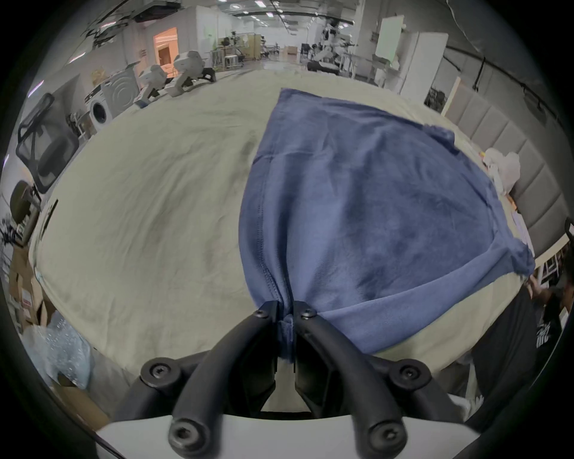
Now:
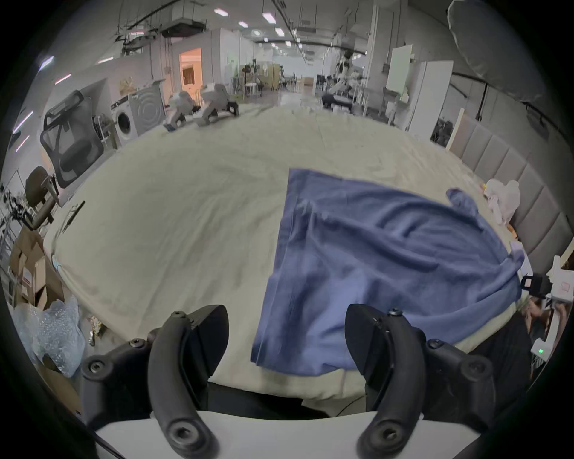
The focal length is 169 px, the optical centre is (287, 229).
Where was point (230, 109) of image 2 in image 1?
[207, 76]
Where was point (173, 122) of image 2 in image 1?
[145, 98]
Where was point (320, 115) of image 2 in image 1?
[305, 76]
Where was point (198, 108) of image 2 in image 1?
[171, 79]
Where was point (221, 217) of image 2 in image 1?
[188, 183]
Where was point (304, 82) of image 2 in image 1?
[287, 51]
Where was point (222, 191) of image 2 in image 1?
[190, 153]
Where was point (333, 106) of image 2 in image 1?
[319, 72]
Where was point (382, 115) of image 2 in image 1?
[371, 81]
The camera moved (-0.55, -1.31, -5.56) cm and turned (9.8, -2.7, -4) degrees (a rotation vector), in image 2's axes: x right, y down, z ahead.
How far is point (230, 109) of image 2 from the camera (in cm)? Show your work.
Match in image 1: (207, 76)
Lens distortion: too large to triangulate
Estimated depth ~ 63.4 cm
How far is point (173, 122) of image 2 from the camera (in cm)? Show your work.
Match in image 1: (145, 98)
Lens distortion: too large to triangulate
Estimated depth ~ 53.1 cm
